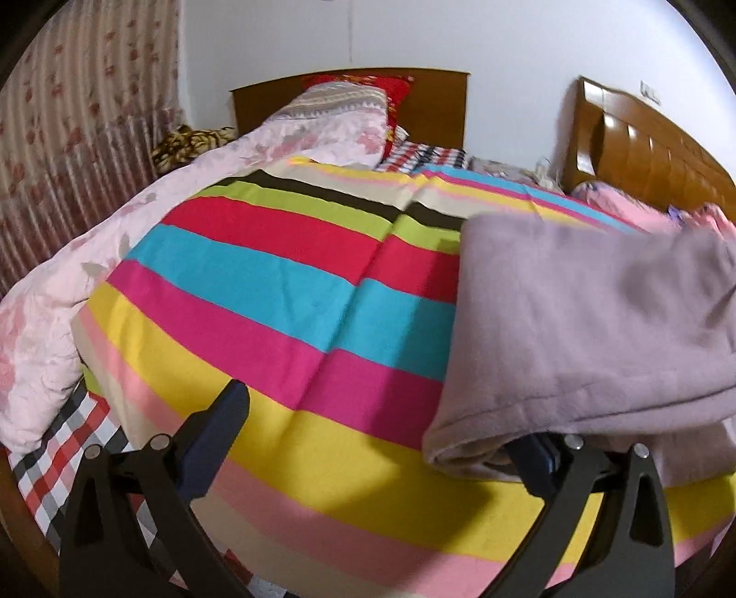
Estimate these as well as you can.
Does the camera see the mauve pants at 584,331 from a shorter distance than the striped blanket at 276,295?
Yep
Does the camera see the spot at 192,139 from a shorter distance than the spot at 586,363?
Nope
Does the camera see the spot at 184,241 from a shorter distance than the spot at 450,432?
Nope
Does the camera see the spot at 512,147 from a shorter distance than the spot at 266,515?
Nope
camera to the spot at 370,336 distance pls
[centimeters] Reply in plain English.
Estimated at 16.9 centimeters.
